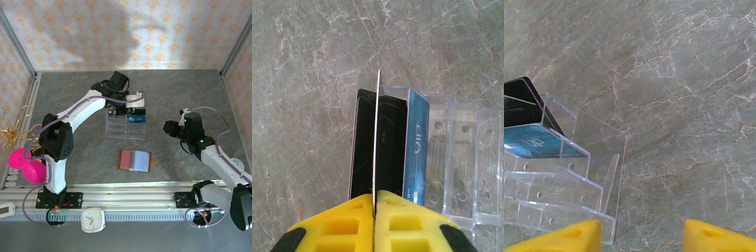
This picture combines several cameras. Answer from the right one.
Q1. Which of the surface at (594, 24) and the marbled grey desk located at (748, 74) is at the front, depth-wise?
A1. The marbled grey desk located at (748, 74)

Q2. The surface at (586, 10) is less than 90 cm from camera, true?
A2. Yes

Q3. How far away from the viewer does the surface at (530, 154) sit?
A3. About 24.7 cm

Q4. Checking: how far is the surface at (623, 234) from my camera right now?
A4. About 22.9 cm

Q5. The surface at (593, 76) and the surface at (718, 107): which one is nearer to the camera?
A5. The surface at (718, 107)

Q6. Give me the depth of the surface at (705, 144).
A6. About 21.2 cm

